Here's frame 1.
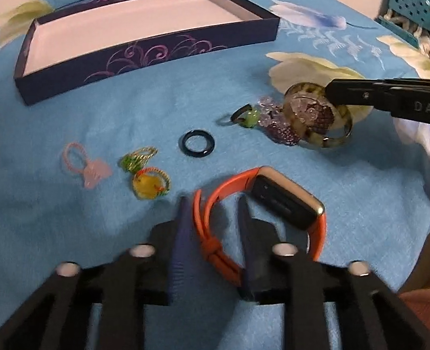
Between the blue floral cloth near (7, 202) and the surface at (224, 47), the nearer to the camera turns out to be the blue floral cloth near (7, 202).
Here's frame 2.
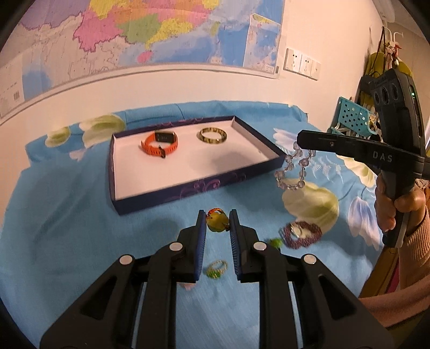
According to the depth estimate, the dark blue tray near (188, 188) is 21.8 cm from the camera.
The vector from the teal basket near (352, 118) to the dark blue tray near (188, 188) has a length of 104.5 cm.
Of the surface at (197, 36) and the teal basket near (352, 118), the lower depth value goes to the surface at (197, 36).
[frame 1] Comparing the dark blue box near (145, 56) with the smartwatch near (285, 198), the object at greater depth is the dark blue box.
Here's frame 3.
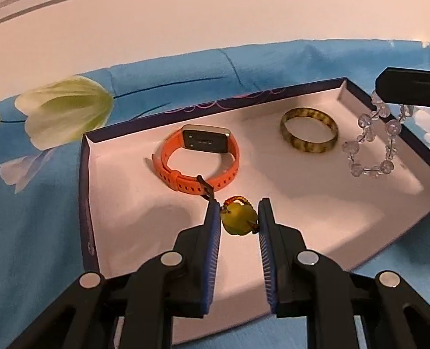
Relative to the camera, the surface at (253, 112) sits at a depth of 27.0 cm.
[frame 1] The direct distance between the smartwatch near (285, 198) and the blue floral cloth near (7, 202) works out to 17.9 cm.
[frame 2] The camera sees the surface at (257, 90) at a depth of 49.5 cm.
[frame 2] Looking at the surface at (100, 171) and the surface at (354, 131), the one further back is the surface at (354, 131).
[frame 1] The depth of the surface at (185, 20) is 28.8 cm.
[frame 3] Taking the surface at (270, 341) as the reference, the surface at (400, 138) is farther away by 9.0 cm.
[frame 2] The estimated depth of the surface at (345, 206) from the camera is 24.4 cm.
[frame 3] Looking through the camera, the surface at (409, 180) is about 21.6 cm away.
